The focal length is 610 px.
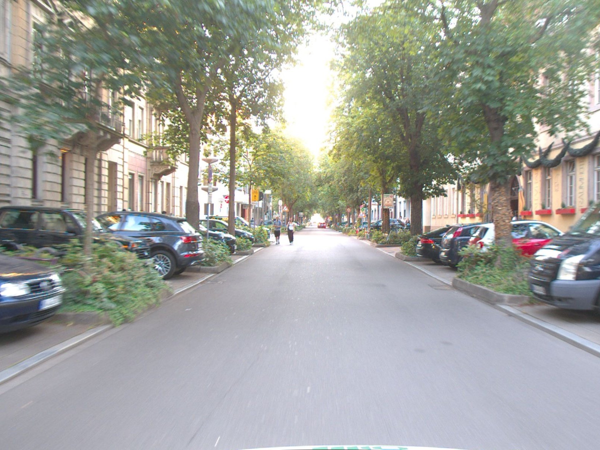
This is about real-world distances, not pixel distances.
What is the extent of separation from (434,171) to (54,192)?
554 inches

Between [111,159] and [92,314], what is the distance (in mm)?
20789

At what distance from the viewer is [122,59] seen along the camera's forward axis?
29.5ft

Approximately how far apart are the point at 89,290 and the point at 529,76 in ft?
33.4

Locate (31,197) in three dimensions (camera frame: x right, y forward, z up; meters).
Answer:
(-9.27, 21.40, 0.90)

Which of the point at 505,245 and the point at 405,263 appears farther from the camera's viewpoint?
the point at 405,263

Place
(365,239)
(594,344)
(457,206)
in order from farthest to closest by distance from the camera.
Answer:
(365,239)
(457,206)
(594,344)

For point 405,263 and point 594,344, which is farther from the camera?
point 405,263

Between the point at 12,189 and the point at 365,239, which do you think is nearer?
the point at 12,189

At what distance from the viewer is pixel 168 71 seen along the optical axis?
1065 centimetres

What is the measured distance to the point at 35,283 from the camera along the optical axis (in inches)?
305

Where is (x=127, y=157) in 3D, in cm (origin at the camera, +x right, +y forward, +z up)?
(-887, 3160, 330)

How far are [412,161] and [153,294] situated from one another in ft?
51.3

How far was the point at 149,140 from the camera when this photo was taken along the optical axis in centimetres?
3480

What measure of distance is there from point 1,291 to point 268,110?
62.2 feet

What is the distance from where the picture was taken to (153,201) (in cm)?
3622

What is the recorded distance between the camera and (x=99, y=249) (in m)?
13.4

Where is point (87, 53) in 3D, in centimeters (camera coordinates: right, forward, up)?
(-289, 838, 222)

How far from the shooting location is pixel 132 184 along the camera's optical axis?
32490 mm

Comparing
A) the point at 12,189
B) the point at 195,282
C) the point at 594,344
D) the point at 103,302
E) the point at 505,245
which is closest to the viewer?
the point at 594,344

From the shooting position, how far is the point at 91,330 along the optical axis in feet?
29.1

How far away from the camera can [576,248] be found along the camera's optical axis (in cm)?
916

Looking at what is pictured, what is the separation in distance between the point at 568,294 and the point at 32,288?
24.6 feet
